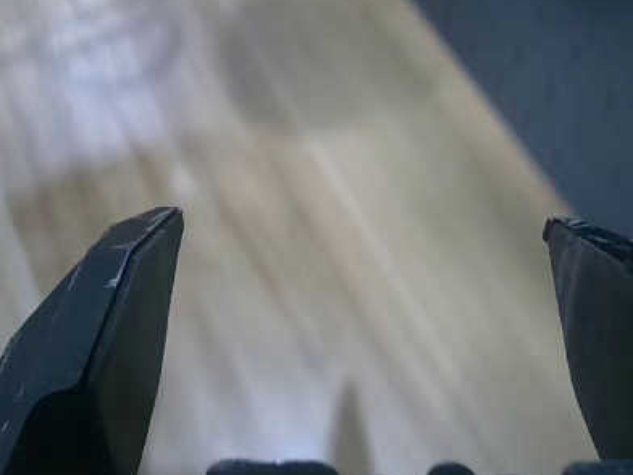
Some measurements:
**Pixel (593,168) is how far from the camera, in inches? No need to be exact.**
11 inches.

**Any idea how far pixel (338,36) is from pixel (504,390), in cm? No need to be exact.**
20 centimetres.

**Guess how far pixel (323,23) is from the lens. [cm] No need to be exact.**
35 centimetres.

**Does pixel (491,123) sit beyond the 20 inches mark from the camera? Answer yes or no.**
No.

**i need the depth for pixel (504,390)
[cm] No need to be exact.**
27 centimetres.

